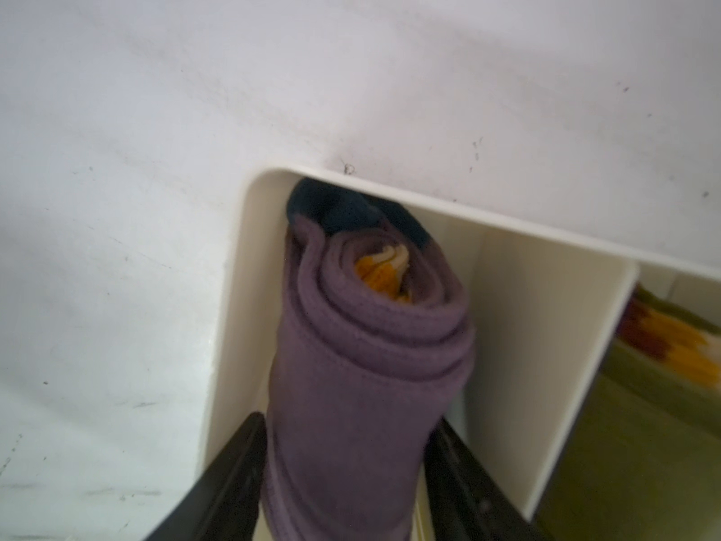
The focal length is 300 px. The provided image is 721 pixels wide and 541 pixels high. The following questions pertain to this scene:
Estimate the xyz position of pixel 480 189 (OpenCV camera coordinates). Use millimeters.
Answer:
(46, -30, 118)

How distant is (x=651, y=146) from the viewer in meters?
0.113

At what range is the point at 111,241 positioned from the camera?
0.127 meters

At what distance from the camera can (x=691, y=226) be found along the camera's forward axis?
0.395 feet

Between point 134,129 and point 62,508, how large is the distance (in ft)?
0.676

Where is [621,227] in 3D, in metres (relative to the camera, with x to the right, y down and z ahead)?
(0.099, -0.016, 0.121)

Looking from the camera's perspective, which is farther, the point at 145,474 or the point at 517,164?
the point at 145,474

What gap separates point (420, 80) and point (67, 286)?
0.176 m

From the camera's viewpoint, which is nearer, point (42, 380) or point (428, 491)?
point (428, 491)

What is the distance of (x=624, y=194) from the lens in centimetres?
11.8

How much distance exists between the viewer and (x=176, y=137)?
0.379 ft

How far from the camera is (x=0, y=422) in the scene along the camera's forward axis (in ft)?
0.509

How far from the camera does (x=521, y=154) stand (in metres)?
0.115

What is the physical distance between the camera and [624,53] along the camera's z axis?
0.348 ft

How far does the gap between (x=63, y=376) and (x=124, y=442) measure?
0.146 ft

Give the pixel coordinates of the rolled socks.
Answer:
[365, 357]

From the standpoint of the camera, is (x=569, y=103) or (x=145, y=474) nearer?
(x=569, y=103)

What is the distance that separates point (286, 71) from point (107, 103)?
0.075m
